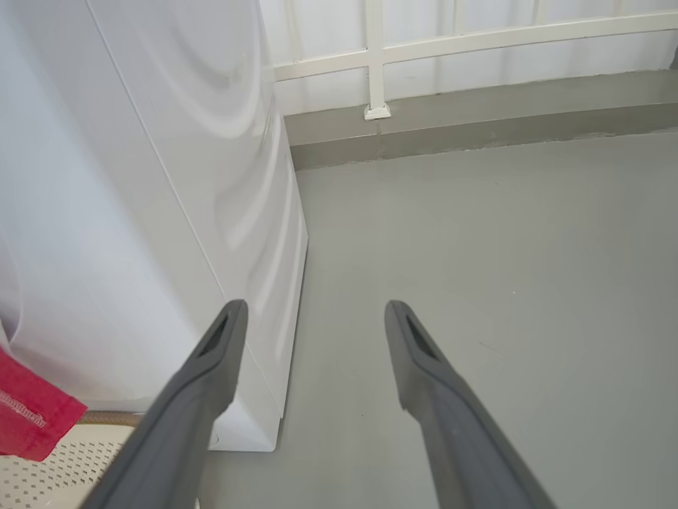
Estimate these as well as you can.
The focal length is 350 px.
What's the distance to the white railing located at [376, 64] from the camera position?
87.1 cm from the camera.
Which lies at the greater depth: the spot at pixel [77, 230] or the spot at pixel [287, 419]?
It would be the spot at pixel [287, 419].
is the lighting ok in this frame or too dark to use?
It's fine, the scene is evenly lit and bright enough to see clearly.
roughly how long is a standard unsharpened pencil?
About 19 cm, or 7.5 inches.
Which is farther out, the spot at pixel [18, 81] or the spot at pixel [311, 121]?
That's the spot at pixel [311, 121].
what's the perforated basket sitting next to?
It's next to the big white appliance-like cabinet, at its base.
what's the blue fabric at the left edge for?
No blue fabric there, it's red.
is the spot at pixel [409, 92] behind the spot at pixel [498, 125] depth-wise
Write 1 for yes and 0 for no.
1
